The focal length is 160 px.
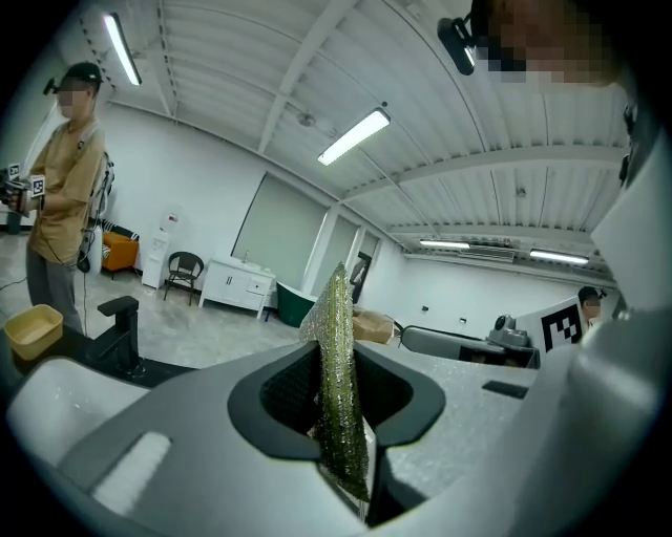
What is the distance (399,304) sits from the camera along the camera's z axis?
493.9 cm

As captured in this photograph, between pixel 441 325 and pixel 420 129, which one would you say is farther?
pixel 441 325

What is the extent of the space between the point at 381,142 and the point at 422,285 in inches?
165.62

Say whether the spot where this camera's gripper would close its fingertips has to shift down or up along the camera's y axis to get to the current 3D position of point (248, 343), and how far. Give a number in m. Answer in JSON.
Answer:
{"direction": "down", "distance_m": 0.901}

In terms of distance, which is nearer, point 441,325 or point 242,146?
point 242,146

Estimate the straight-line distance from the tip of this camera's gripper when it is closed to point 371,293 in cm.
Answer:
465.6

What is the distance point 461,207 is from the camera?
223.5 cm

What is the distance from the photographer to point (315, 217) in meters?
3.494

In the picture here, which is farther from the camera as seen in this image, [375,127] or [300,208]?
[300,208]

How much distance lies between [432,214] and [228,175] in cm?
399.2

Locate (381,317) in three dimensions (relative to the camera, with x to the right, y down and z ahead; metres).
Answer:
(0.919, 1.012, 2.894)

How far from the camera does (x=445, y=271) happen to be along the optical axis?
13.467 feet

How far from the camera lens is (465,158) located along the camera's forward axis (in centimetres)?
134.0

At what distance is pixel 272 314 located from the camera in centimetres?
289.2

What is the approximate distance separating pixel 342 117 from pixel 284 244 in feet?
7.962

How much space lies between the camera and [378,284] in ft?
15.368

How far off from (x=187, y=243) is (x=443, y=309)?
604.5cm

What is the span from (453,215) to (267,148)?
12.149ft

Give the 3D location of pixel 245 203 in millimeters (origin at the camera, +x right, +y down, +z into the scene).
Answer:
(-1635, -1126, 2598)

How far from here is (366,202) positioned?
11.190ft

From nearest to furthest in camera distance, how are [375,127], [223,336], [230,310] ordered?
[375,127] < [223,336] < [230,310]

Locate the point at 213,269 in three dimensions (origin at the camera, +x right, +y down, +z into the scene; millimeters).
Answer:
(-1731, 61, 1966)

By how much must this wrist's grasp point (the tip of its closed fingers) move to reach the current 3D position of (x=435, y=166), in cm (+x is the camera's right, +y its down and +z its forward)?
(132.8, -135.8, 157.0)

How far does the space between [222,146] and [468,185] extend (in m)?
4.119

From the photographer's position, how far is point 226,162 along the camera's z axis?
2.237 meters

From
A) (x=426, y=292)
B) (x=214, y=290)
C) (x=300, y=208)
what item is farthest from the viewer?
(x=426, y=292)

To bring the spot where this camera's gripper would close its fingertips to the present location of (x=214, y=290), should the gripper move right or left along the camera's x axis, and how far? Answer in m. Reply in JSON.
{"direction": "left", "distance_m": 1.756}
